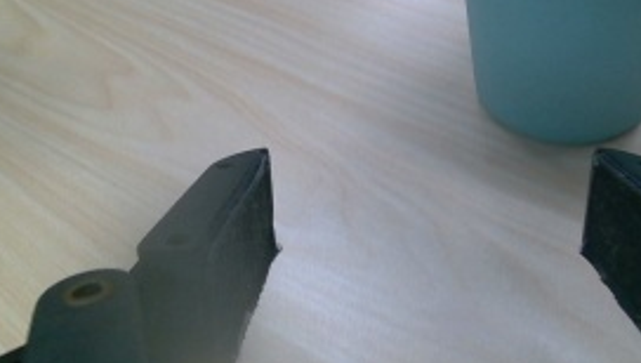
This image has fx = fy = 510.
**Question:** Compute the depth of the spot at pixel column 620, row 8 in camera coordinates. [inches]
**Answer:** 4.7

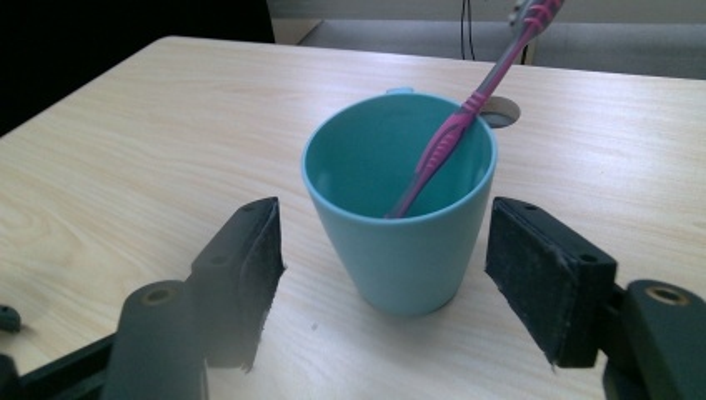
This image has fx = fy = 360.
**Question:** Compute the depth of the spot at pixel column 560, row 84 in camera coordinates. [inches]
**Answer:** 13.2

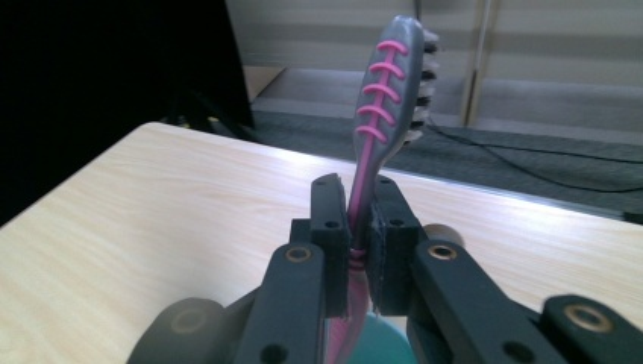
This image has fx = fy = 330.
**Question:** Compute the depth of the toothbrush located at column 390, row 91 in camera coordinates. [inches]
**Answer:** 3.2

